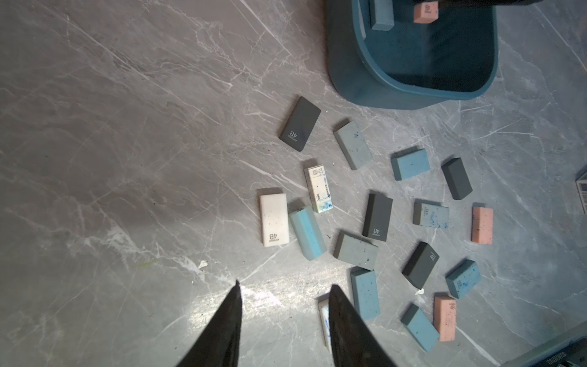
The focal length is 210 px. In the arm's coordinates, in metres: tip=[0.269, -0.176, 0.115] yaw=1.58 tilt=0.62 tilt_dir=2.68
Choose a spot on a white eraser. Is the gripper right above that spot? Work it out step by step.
White eraser: at (274, 203)
Where the gripper would land: (254, 246)
Error right in the picture ≈ 0.016 m
Error up in the picture ≈ 0.038 m
Picture right, in the arm's axes = (cos(yaw), sin(yaw)) = (cos(1.58), sin(1.58)) = (-0.009, 1.000)
Picture up, in the arm's axes = (-sin(yaw), cos(yaw)) = (-1.000, -0.009)
Move = error right × picture right + error up × picture up = 0.016 × (-0.009, 1.000) + 0.038 × (-1.000, -0.009) = (-0.038, 0.016) m
Goal = tip + move = (0.269, -0.176) + (-0.038, 0.016) = (0.231, -0.160) m
Distance to move = √((-0.038)² + 0.016²) = 0.041 m
Lined up (within 0.02 m)? 0.041 ≥ 0.02, so no
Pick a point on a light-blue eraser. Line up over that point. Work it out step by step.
Light-blue eraser: at (410, 164)
Where the gripper would land: (254, 246)
Error right in the picture ≈ 0.177 m
Error up in the picture ≈ 0.076 m
Picture right, in the arm's axes = (cos(yaw), sin(yaw)) = (cos(1.58), sin(1.58)) = (-0.009, 1.000)
Picture up, in the arm's axes = (-sin(yaw), cos(yaw)) = (-1.000, -0.009)
Move = error right × picture right + error up × picture up = 0.177 × (-0.009, 1.000) + 0.076 × (-1.000, -0.009) = (-0.078, 0.176) m
Goal = tip + move = (0.269, -0.176) + (-0.078, 0.176) = (0.191, 0.000) m
Distance to move = √((-0.078)² + 0.176²) = 0.193 m
Lined up to begin with (within 0.02 m)? 0.193 ≥ 0.02, so no
